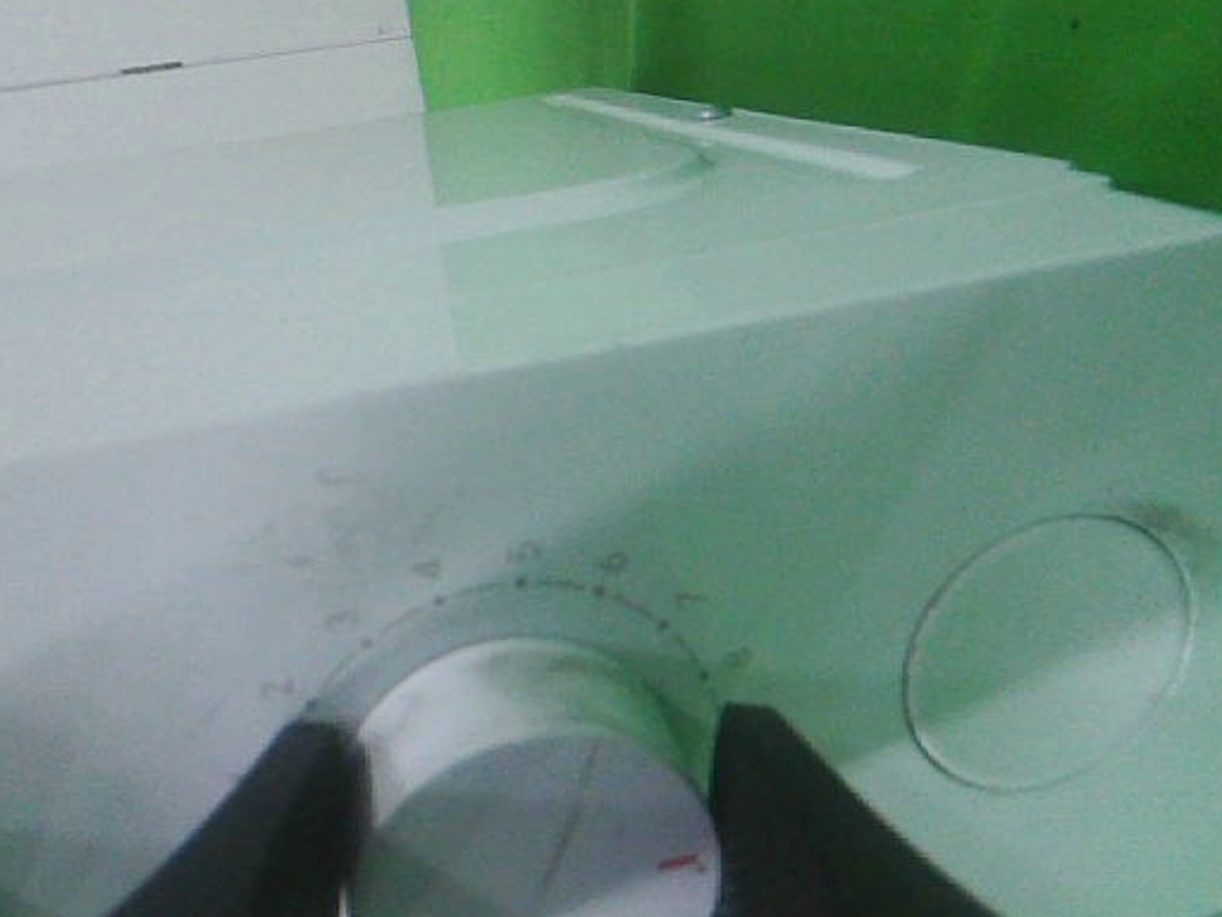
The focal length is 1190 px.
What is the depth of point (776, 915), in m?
0.091
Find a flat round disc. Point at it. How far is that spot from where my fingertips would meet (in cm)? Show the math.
Where the fingertips would meet: at (511, 810), depth ≈ 12.0 cm
Flat round disc: at (1046, 650), depth ≈ 13.3 cm
Ahead = object depth - fingertip depth = 13.3 - 12.0 = 1.3 cm
Right of the fingertips ≈ 5.9 cm
Down from the fingertips ≈ -1.5 cm
Total distance = √(ahead² + right² + down²) = √(1.3² + 5.9² + (-1.5)²) = 6.2 cm
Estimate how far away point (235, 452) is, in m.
0.111
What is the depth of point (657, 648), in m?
0.124
